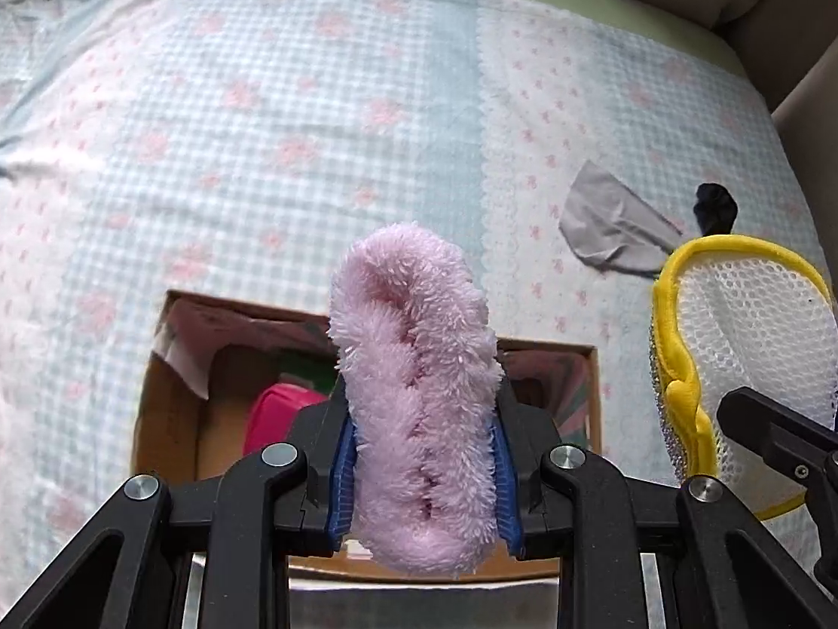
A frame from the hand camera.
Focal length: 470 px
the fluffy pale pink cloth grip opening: 3.1 centimetres
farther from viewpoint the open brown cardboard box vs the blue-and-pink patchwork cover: the blue-and-pink patchwork cover
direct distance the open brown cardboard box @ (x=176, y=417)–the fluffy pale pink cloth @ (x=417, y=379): 29.5 centimetres
